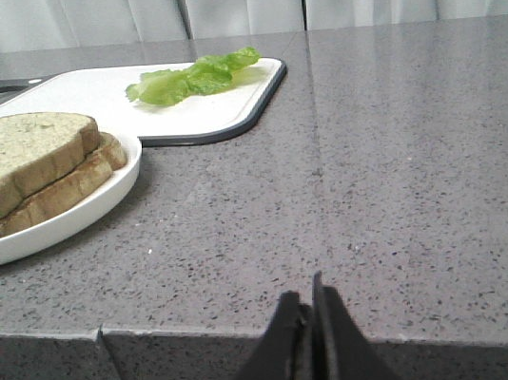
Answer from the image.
Prompt: How far is the bread @ 43,144 from the end effector fingertips? No need to be exact.
Response: The bread @ 43,144 is 27cm away.

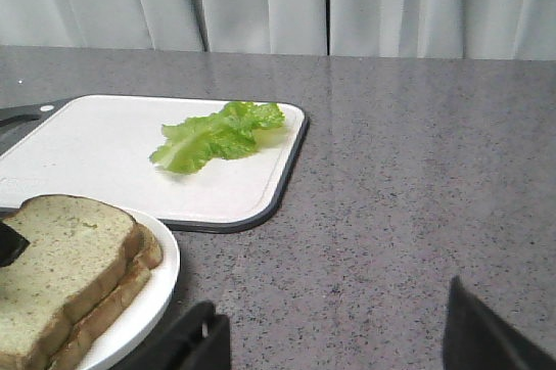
Prompt: How far is the bread @ 89,257 from the end effector fingertips? No need to be exact.
Response: The bread @ 89,257 is 27cm away.

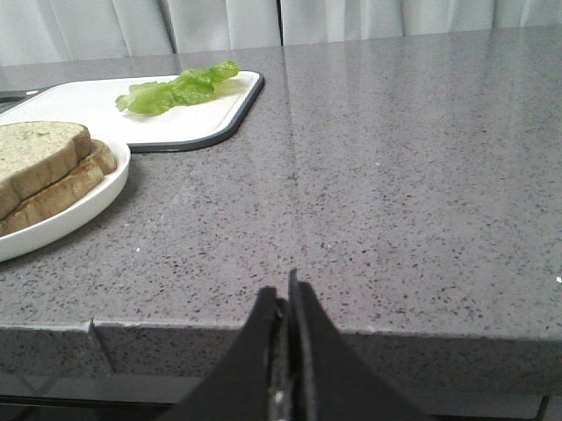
Prompt: How far is the bread @ 39,151 from the end effector fingertips? No need to be exact.
Response: The bread @ 39,151 is 27cm away.

